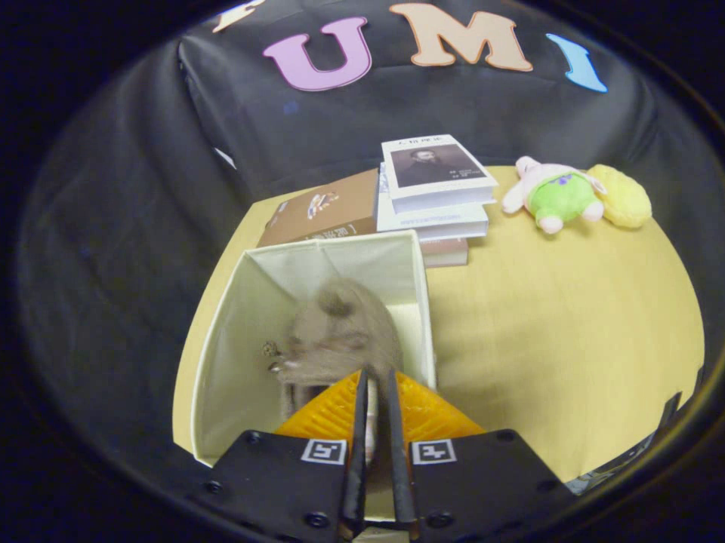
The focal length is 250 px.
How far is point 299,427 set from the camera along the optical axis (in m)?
0.081

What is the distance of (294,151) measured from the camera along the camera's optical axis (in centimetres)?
74.6

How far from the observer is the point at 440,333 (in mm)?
315

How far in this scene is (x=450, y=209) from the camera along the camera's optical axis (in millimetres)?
347

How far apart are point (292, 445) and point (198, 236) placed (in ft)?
2.535

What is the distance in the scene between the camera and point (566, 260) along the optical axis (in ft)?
1.030

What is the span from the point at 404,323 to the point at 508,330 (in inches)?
5.78

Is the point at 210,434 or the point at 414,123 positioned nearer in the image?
the point at 210,434

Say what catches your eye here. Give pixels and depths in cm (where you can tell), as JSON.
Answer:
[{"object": "plush toy", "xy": [558, 198], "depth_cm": 30.2}, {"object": "brown carton", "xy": [324, 214], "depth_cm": 46.0}, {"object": "box", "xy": [417, 302]}, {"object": "shoe", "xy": [342, 331]}, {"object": "pale yellow wooden tabletop", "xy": [576, 331], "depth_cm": 24.5}, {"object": "yellow plush", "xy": [624, 196]}]

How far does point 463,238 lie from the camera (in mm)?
348

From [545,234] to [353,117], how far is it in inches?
25.58

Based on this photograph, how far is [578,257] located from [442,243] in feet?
0.837

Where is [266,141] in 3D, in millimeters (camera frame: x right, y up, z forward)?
(-344, 521, 707)

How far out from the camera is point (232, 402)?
19.5cm

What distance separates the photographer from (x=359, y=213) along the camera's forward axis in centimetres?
40.6

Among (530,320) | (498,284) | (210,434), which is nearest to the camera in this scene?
(210,434)

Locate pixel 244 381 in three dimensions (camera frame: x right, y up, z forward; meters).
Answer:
(-0.132, -0.134, 0.223)

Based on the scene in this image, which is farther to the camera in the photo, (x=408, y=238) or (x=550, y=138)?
(x=550, y=138)
